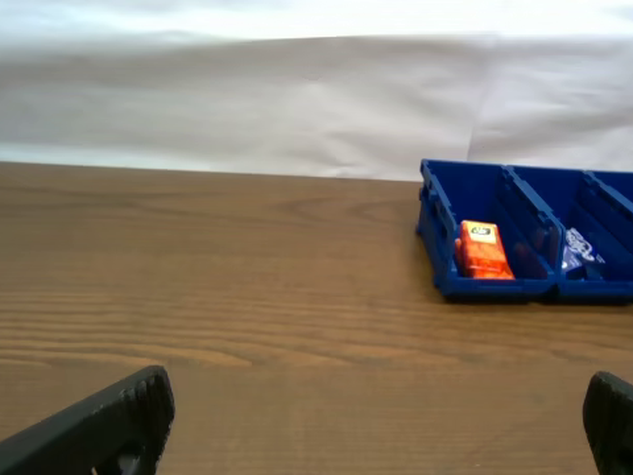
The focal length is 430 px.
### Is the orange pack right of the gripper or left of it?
Right!

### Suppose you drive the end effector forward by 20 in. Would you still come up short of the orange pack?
no

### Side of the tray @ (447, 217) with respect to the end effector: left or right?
I'd say right.

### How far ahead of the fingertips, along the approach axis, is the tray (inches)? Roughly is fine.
Approx. 12 in.

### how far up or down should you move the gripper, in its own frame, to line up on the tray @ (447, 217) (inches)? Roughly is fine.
It's 3 in down in the gripper's frame.

